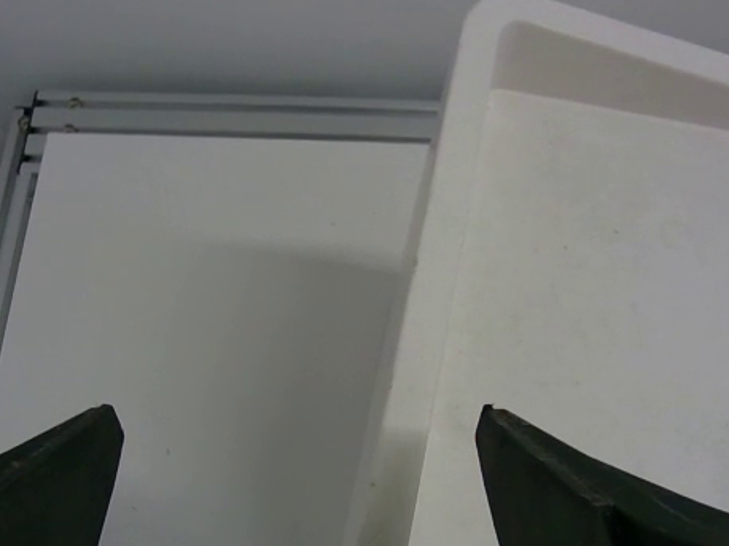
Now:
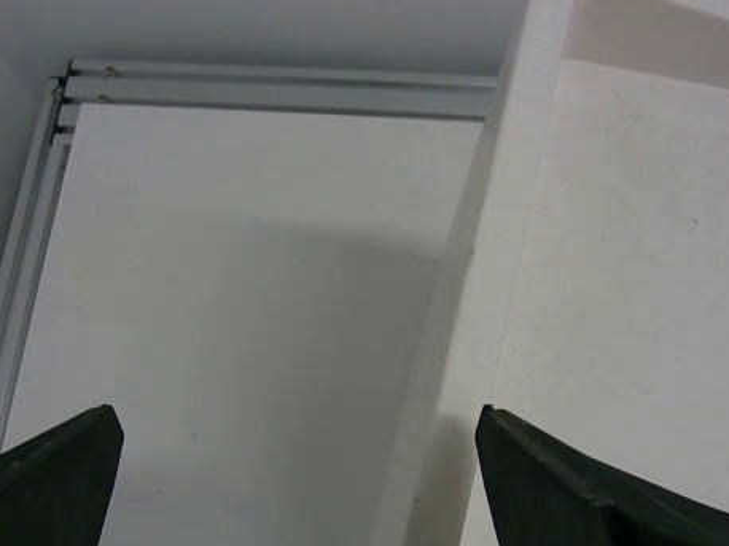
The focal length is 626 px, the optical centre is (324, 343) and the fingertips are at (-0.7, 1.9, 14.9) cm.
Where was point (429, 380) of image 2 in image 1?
[384, 380]
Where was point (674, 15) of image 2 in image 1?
[587, 50]
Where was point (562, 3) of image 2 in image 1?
[489, 41]
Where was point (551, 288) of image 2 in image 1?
[490, 295]
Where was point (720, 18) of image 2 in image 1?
[626, 53]
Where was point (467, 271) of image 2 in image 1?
[411, 281]
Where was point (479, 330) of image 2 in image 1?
[423, 333]
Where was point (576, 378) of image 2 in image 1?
[515, 374]
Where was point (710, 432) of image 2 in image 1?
[636, 418]
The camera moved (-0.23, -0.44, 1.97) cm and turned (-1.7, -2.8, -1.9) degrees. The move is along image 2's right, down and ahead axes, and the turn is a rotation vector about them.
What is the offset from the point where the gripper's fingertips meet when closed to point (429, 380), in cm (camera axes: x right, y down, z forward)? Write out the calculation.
Same point in image 1: (384, 380)
Lens distortion: small
Without the rotation = (384, 380) rotated by (1.7, 2.8, 1.9) degrees = (414, 364)
Shift in y = 364 - 380 = -16 px
Pixels from centre = 364 - 343 = 21 px
Depth = (focal length * move down - pixels from centre * move ahead) / shift = (626 * (-0.44) - 21 * 1.97) / (-16) = (-275.44 - 41.37) / (-16) = -316.81 / (-16) = 19.8 cm
Right of the camera = (x - centre x) * depth / focal length = (429 - 324) * 19.8 / 626 = 3.3 cm
Down from the camera = (y - centre y) * depth / focal length = (380 - 343) * 19.8 / 626 = 1.2 cm
Offset = (right, down, depth) - fingertips = (3.3, 1.2, 19.8) - (-0.7, 1.9, 14.9) = (4.0, -0.7, 4.9) cm
If I closed now, would that point be between the fingertips? no
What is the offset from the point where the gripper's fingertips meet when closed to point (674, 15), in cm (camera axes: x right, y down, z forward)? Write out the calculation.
Same point in image 1: (587, 50)
Lens distortion: small
Without the rotation = (587, 50) rotated by (1.7, 2.8, 1.9) degrees = (638, 30)
Shift in x = 638 - 674 = -36 px
Pixels from centre = 638 - 324 = 314 px
Depth = (focal length * move right - pixels from centre * move ahead) / shift = (626 * (-0.23) - 314 * 1.97) / (-36) = (-143.98 - 618.58) / (-36) = -762.56 / (-36) = 21.2 cm
Right of the camera: about 12.0 cm
Down from the camera: about -11.3 cm
Offset = (right, down, depth) - fingertips = (12.0, -11.3, 21.2) - (-0.7, 1.9, 14.9) = (12.7, -13.2, 6.3) cm
If I closed now, would that point be between the fingertips? no
